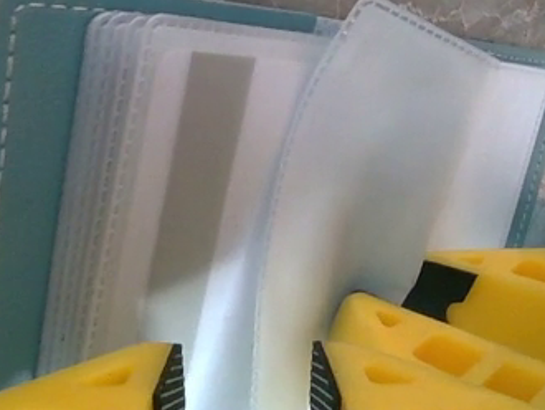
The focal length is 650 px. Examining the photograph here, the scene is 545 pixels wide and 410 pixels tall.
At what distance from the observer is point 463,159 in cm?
16.3

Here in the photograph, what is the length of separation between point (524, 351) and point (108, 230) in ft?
0.33

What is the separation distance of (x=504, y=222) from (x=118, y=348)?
0.13 m

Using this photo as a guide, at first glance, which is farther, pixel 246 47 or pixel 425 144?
pixel 425 144

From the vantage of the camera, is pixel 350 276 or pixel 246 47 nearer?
pixel 246 47

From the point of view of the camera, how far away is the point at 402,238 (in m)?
0.15

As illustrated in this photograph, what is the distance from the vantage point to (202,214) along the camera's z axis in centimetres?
10.6

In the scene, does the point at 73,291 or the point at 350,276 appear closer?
the point at 73,291

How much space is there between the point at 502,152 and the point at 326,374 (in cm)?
11.5

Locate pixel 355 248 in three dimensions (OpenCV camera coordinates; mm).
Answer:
(17, 9, 136)

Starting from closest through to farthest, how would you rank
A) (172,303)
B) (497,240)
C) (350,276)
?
1. (172,303)
2. (350,276)
3. (497,240)

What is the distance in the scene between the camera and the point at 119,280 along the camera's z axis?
0.328 ft

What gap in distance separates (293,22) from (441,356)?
0.216ft

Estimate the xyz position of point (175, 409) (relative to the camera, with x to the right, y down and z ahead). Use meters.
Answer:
(-0.013, 0.027, 0.090)

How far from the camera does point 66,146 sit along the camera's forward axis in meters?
0.09

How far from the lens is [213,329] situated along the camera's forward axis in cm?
11.6

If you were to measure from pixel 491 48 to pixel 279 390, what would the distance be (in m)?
0.10

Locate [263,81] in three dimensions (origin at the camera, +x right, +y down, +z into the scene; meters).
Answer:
(-0.002, -0.020, 0.105)

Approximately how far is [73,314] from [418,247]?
87 mm

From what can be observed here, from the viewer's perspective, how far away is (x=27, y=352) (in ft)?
0.33

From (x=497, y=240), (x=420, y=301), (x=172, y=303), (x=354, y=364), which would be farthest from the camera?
(x=497, y=240)

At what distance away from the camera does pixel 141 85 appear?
0.09m

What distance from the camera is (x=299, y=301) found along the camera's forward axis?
0.13m
